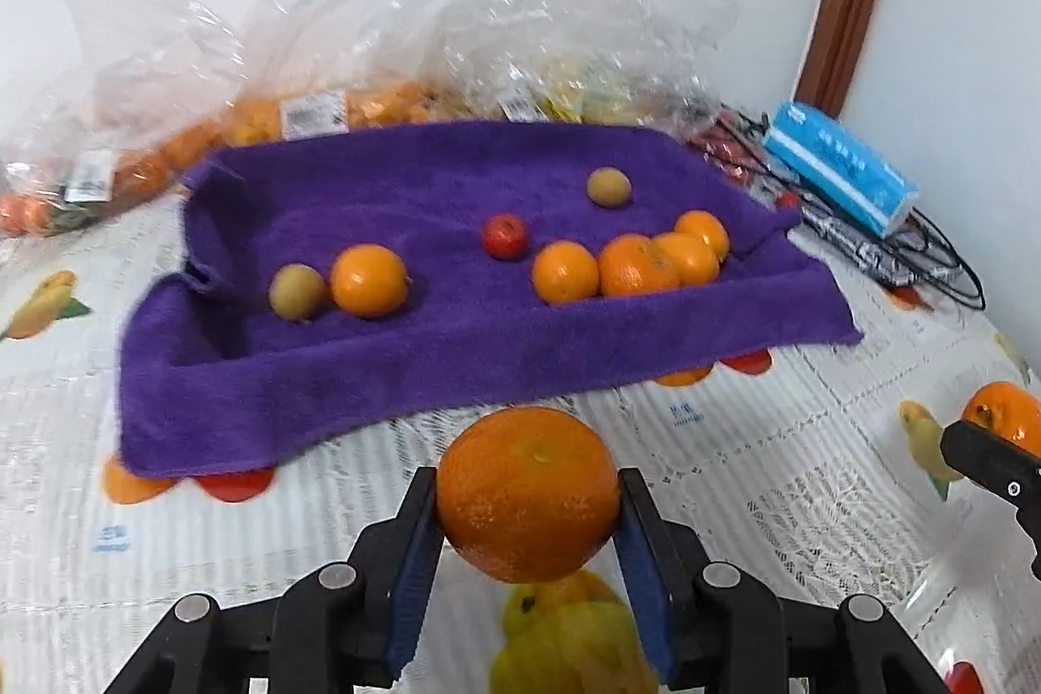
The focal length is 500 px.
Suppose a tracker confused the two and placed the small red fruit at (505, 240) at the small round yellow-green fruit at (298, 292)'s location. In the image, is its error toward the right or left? Left
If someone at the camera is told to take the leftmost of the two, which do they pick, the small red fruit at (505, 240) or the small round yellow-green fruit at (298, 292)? The small round yellow-green fruit
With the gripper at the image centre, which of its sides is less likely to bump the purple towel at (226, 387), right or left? Right
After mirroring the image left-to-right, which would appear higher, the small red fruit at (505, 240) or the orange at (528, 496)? The small red fruit
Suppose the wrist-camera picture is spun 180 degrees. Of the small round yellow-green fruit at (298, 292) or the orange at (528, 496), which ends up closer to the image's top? The orange
